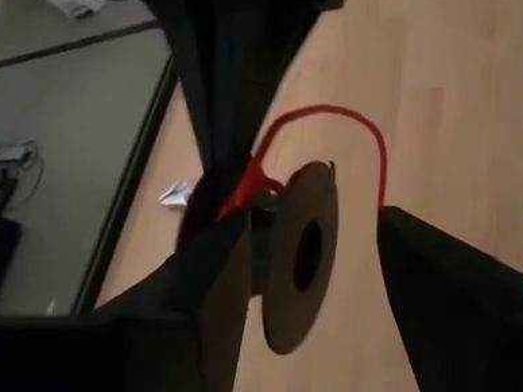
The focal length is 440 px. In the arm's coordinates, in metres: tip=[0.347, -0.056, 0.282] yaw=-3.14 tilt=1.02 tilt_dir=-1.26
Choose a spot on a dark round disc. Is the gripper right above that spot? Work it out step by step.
Dark round disc: pixel (308, 212)
Spot straight below the gripper: (459, 372)
Offset right in the picture ≈ -0.017 m
Offset up in the picture ≈ 0.024 m
Picture right, in the arm's axes = (cos(yaw), sin(yaw)) = (cos(-3.14), sin(-3.14)) = (-1.000, -0.002)
Picture up, in the arm's axes = (-sin(yaw), cos(yaw)) = (0.002, -1.000)
Move = offset right × picture right + offset up × picture up = -0.017 × (-1.000, -0.002) + 0.024 × (0.002, -1.000) = (0.017, -0.024) m
Goal = tip + move = (0.347, -0.056) + (0.017, -0.024) = (0.364, -0.080) m
Length of the move = √(0.017² + (-0.024)²) = 0.029 m
Lined up (within 0.02 m)? 0.029 ≥ 0.02, so no
